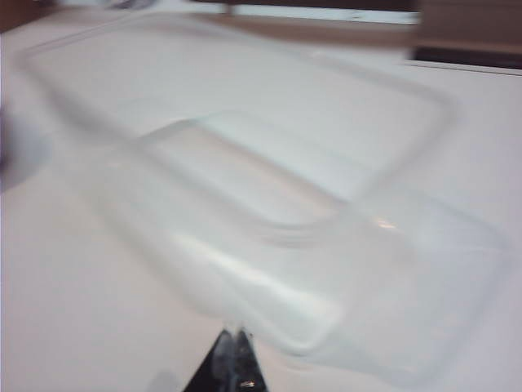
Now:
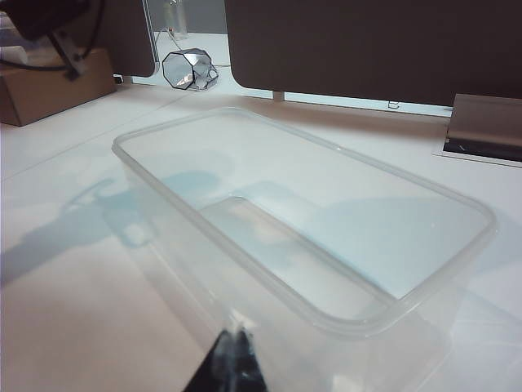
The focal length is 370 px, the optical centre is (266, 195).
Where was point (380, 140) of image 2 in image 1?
[341, 51]
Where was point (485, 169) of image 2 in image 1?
[451, 75]
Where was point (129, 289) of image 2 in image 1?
[64, 226]
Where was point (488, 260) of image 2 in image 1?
[451, 166]
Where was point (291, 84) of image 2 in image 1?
out of view
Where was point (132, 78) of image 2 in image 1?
[63, 0]
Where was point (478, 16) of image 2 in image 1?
out of view
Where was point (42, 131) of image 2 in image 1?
out of view
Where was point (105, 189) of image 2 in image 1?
[34, 121]
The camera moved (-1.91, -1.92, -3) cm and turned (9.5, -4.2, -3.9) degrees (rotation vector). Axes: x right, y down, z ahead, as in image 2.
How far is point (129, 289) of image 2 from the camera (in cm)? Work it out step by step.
Same point in image 1: (64, 226)
Lens distortion: small
Without the rotation = (64, 226) rotated by (-9.5, 4.2, 3.9) degrees = (90, 274)
Parallax in x = 90 - 129 = -39 px
Pixels from centre = 90 - 266 = -176 px
Depth = (focal length * move right - pixels from centre * move ahead) / parallax = (370 * (-1.91) - (-176) * (-3)) / (-39) = (-706.7 - 528) / (-39) = -1234.7 / (-39) = 31.7 cm
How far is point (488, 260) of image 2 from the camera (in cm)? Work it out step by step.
Same point in image 1: (451, 166)
Lens distortion: small
Without the rotation = (451, 166) rotated by (-9.5, 4.2, 3.9) degrees = (487, 242)
Parallax in y = 242 - 260 = -18 px
Pixels from centre = 242 - 195 = 47 px
Depth = (focal length * move down - pixels from centre * move ahead) / parallax = (370 * (-1.92) - 47 * (-3)) / (-18) = (-710.4 - (-141)) / (-18) = -569.4 / (-18) = 31.6 cm
